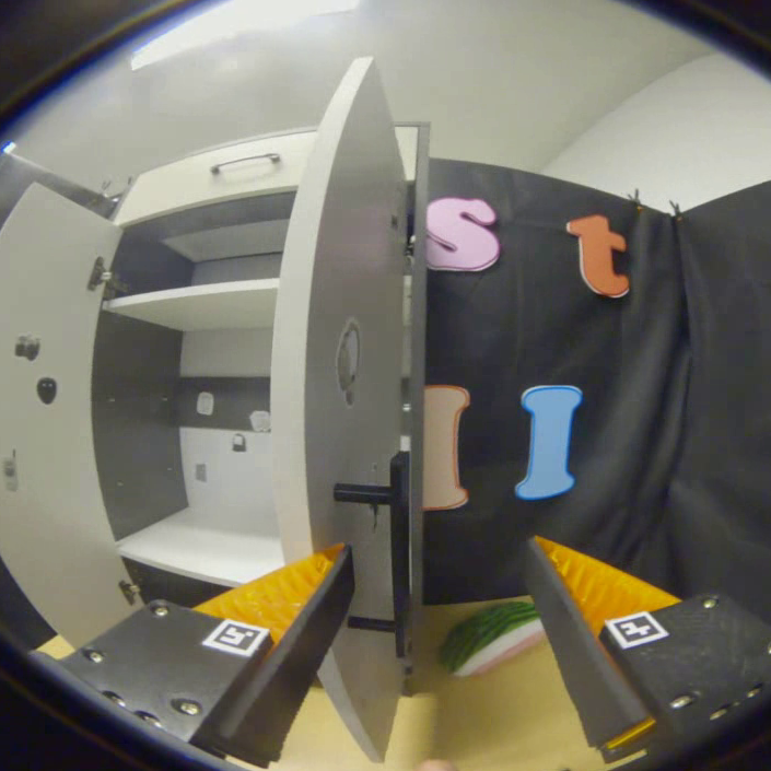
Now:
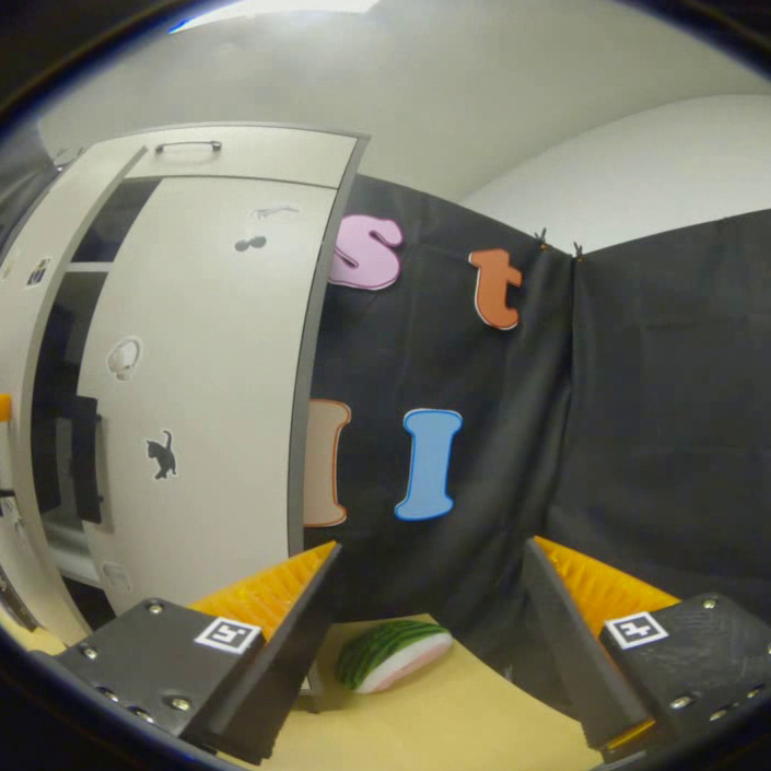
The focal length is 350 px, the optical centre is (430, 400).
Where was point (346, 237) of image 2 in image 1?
[437, 222]
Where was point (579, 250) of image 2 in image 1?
[676, 209]
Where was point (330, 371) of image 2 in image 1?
[444, 356]
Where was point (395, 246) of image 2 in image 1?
[489, 225]
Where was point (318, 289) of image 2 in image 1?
[416, 278]
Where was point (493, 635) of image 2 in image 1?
hidden
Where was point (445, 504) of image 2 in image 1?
[566, 482]
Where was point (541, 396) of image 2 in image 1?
[660, 366]
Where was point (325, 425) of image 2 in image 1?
[443, 411]
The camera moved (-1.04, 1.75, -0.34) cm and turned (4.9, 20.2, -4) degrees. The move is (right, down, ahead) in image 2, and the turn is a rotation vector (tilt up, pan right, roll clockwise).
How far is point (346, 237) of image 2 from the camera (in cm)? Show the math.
Match in image 1: (437, 222)
Lens distortion: too large to triangulate
Estimated depth ≈ 71.9 cm
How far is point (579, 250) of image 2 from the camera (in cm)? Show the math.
Match in image 1: (676, 209)
Lens distortion: too large to triangulate
Estimated depth ≈ 104.2 cm
